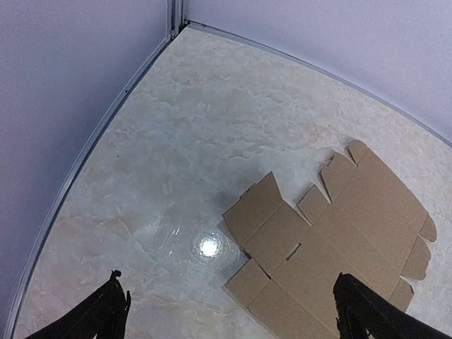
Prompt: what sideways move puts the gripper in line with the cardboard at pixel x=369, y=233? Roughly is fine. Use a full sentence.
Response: The left-right offset of the cardboard at pixel x=369, y=233 with respect to the end effector is 0.22 m right.

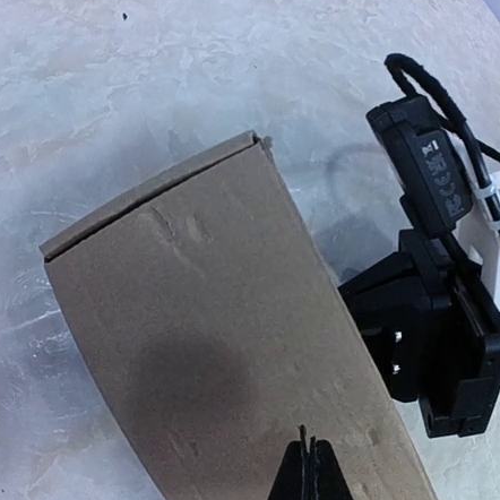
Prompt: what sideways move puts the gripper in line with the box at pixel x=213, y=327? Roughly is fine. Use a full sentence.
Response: The left-right offset of the box at pixel x=213, y=327 with respect to the end effector is 0.03 m left.

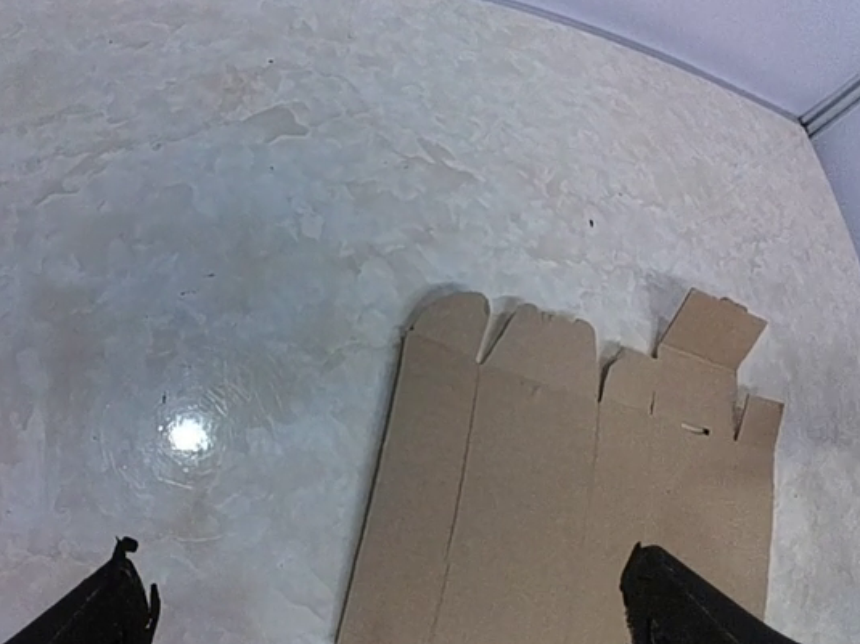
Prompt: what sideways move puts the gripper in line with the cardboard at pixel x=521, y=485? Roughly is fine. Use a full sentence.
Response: The left-right offset of the cardboard at pixel x=521, y=485 with respect to the end effector is 0.08 m right.

